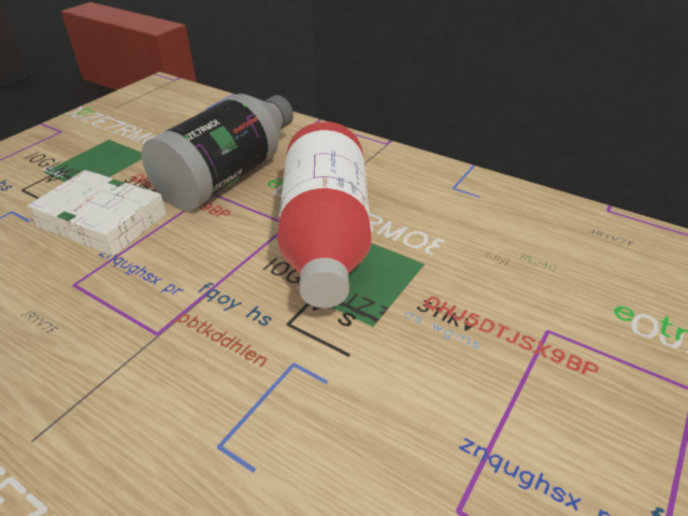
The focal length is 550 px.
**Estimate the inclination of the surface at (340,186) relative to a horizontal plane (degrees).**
about 21°

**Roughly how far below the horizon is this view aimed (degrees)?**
about 40°

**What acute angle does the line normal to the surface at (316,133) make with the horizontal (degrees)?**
about 80°

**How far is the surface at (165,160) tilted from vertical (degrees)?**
about 0°

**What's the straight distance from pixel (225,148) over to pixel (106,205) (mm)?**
about 101 millimeters

